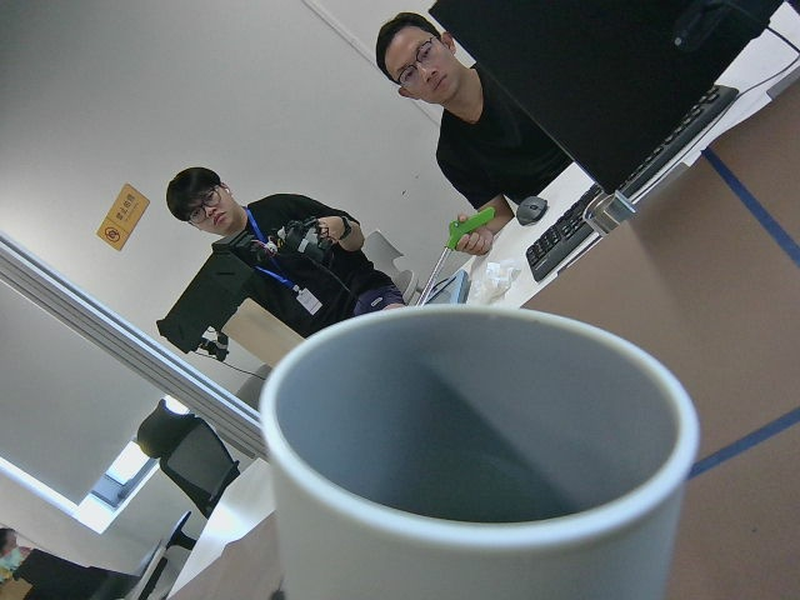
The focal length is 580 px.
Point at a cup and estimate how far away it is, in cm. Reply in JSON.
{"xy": [468, 453], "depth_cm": 15.9}
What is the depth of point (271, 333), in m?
1.716
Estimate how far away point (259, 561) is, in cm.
102.5
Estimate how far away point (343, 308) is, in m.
2.001
